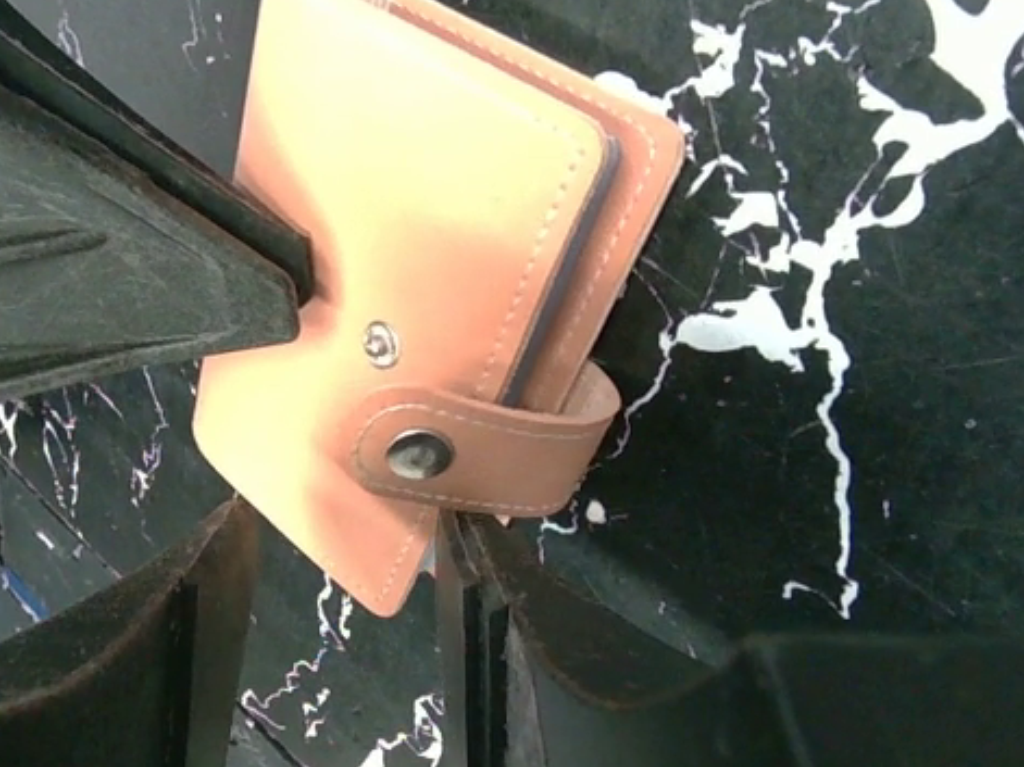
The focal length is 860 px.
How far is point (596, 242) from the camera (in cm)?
12.9
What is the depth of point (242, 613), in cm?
13.7
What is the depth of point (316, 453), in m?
0.169
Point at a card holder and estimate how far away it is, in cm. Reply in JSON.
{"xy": [472, 192], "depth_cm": 12.7}
